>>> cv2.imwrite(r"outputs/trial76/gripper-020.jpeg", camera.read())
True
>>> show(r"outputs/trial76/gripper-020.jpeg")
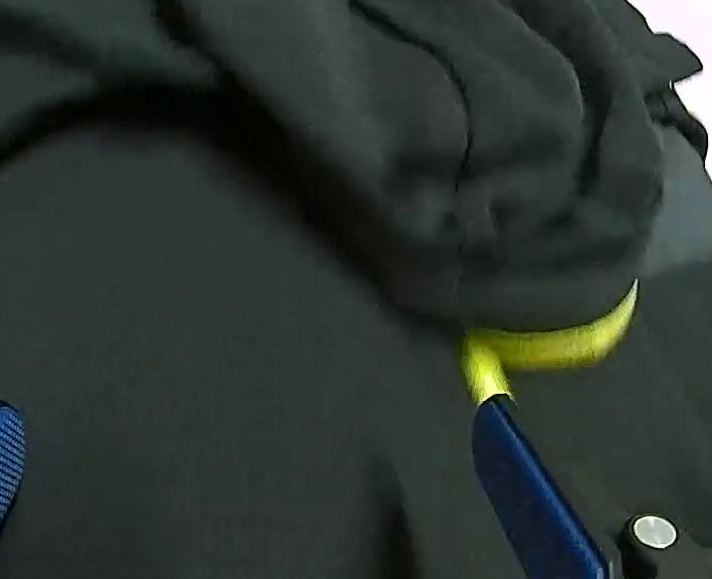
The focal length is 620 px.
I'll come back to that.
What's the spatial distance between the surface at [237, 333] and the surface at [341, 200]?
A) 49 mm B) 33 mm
A
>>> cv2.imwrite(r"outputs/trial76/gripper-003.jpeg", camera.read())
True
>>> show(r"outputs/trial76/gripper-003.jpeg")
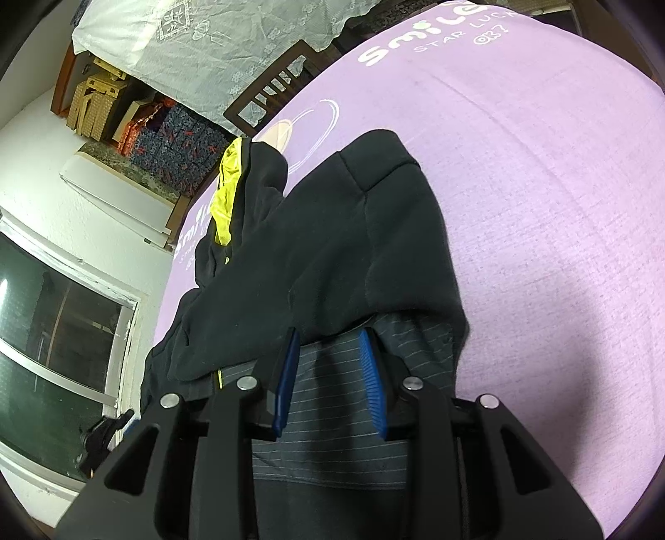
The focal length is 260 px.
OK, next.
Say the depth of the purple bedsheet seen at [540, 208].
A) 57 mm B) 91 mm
B
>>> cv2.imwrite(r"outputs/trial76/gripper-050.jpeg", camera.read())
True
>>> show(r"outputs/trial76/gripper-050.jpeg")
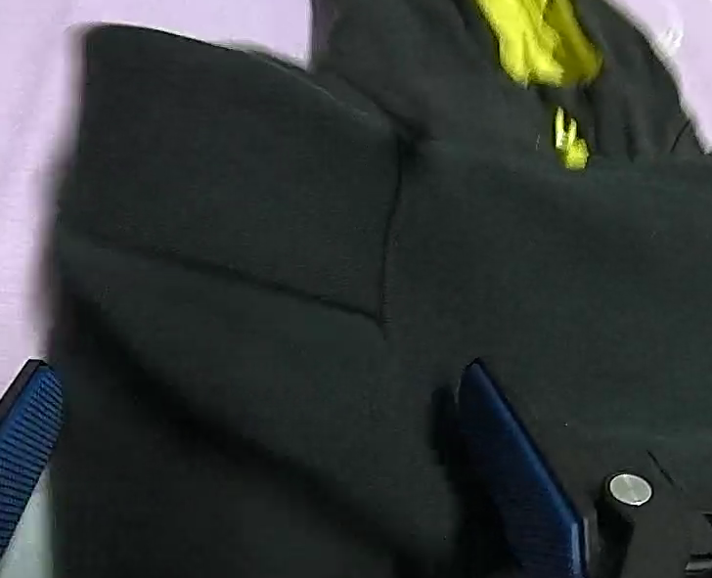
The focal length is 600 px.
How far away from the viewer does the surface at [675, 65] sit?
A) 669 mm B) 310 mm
B
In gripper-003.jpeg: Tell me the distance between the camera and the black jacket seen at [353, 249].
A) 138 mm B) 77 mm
A
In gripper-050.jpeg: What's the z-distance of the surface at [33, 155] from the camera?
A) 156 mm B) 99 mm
A
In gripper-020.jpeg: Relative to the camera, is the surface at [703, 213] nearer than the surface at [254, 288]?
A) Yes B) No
B
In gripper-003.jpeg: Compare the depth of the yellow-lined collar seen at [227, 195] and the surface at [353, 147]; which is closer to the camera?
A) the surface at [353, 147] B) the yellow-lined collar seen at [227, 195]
A
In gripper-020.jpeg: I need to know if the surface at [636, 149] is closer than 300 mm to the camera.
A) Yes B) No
A
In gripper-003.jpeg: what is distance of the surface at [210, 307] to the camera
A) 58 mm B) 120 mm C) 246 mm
C
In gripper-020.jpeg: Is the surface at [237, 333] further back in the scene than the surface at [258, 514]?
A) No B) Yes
B
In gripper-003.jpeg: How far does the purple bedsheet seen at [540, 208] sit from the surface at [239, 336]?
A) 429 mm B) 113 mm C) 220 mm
C
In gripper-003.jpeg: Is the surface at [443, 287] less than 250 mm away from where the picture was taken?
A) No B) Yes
B
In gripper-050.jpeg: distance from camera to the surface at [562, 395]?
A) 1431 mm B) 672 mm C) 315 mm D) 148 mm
D
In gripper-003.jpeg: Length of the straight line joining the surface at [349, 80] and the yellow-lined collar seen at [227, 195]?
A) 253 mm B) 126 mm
A
